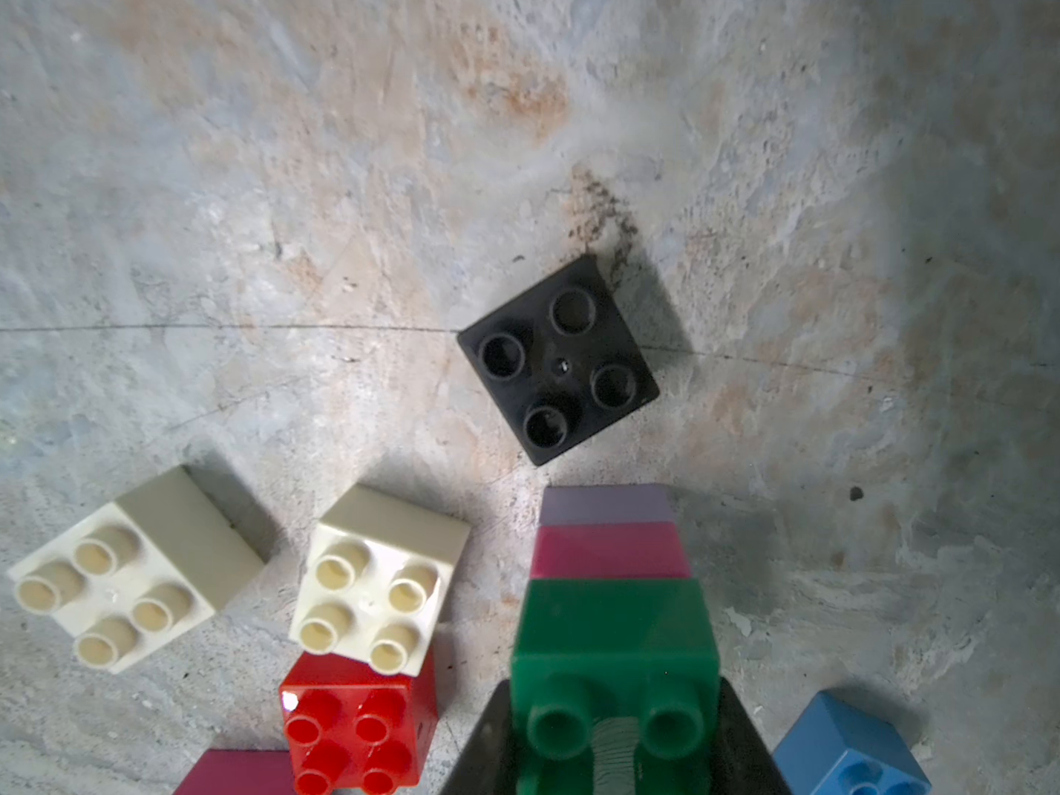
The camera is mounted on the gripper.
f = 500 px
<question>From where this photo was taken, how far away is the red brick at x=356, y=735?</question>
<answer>The depth is 12 cm.</answer>
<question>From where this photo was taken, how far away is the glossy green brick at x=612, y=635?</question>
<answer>The depth is 8 cm.</answer>
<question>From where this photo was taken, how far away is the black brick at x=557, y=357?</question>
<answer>The depth is 10 cm.</answer>
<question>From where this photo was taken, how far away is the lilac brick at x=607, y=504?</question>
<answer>The depth is 12 cm.</answer>
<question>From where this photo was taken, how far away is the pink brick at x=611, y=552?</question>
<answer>The depth is 10 cm.</answer>
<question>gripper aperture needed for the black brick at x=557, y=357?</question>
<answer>Something like 3 cm.</answer>
